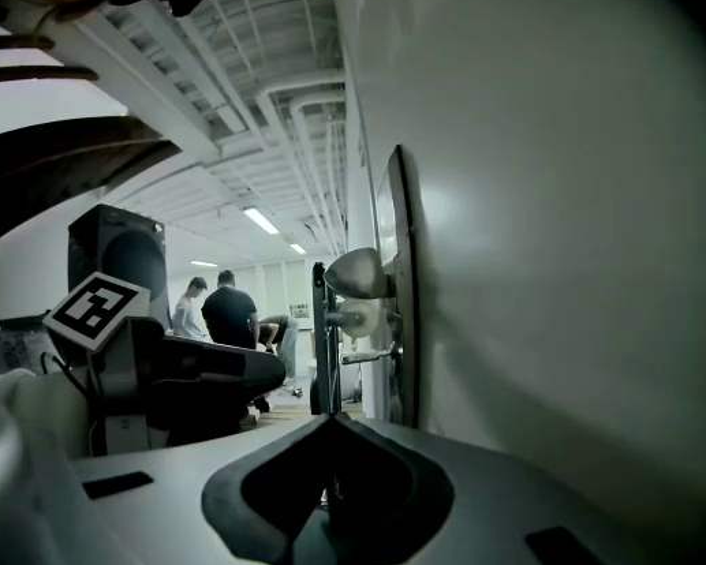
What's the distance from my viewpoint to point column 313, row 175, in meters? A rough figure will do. 2.0 meters from the camera.
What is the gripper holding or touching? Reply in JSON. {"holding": null, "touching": "unclear"}
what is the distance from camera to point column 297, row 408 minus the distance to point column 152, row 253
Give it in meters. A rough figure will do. The gap is 0.8 meters.
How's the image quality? Rather dim and soft, with wide-angle distortion.
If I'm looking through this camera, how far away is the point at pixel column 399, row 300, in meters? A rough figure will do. Roughly 0.2 meters.
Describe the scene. A wide-angle view looks into a white room with exposed pipes and strip lights on the ceiling, where a few people stand or bend over in the background. On the left is a black speaker-like box with a black-and-white square marker in front of it. On the right, a pale wall or panel fills much of the view, with a dark-edged panel and some rounded, knob-like objects near the centre.
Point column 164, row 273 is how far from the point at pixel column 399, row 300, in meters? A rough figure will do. My estimate is 1.7 meters.
